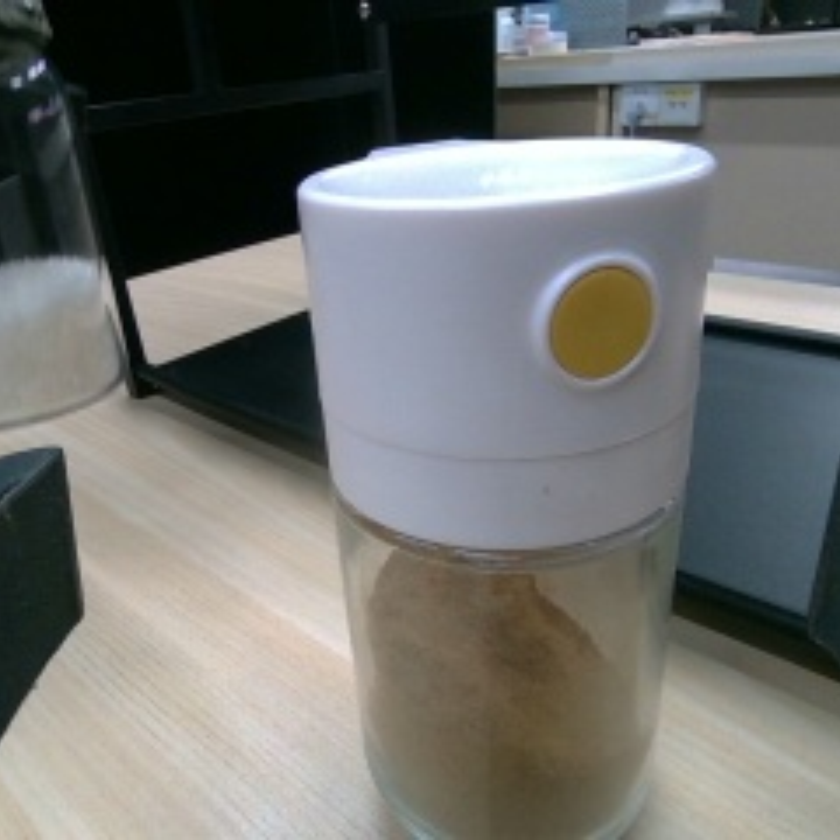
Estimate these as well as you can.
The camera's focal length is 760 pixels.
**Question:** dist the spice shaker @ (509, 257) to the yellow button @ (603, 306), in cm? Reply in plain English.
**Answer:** Close to 1.5 cm.

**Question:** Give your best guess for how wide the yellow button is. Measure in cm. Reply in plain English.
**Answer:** I'd put it at 1.5 cm.

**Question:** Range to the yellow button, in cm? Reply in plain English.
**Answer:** Approximately 10.1 cm.

